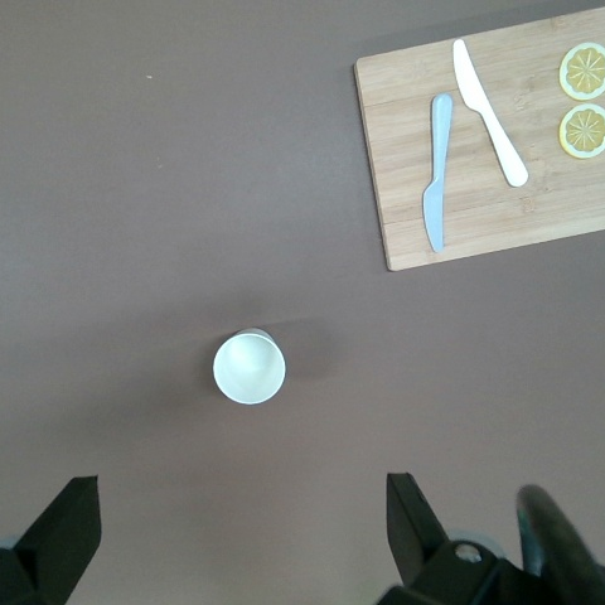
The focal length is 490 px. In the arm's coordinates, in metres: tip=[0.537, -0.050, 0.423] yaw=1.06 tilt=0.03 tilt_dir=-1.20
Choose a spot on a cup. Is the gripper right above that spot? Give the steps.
Cup: at (248, 364)
Where the gripper would land: (270, 303)
Gap right in the picture ~ -0.027 m
Gap up in the picture ~ -0.073 m
Picture right, in the arm's axes = (cos(yaw), sin(yaw)) = (cos(1.06), sin(1.06)) = (0.489, 0.872)
Picture up, in the arm's axes = (-sin(yaw), cos(yaw)) = (-0.872, 0.489)
Move = gap right * picture right + gap up * picture up = -0.027 * (0.489, 0.872) + (-0.073) * (-0.872, 0.489) = (0.050, -0.059) m
New position = tip + move = (0.537, -0.050) + (0.050, -0.059) = (0.587, -0.109) m
Length of the move = sqrt(0.050**2 + (-0.059)**2) = 0.077 m
Lined up (within 0.02 m)? 0.077 >= 0.02, so no
